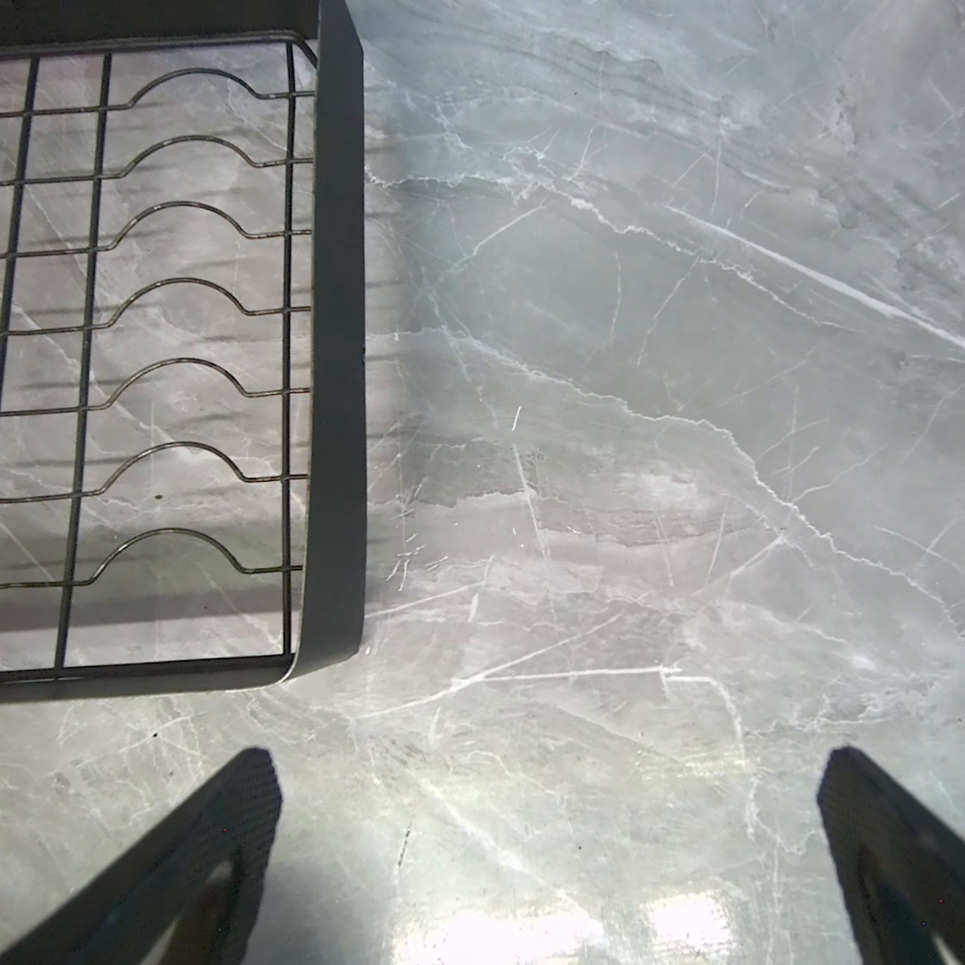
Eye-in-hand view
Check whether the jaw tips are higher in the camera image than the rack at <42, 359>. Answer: no
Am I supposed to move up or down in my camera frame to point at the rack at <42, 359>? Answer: up
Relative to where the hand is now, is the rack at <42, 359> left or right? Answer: left
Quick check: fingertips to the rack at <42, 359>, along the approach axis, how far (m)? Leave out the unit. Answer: 0.187
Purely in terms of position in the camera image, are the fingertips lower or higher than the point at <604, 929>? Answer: higher
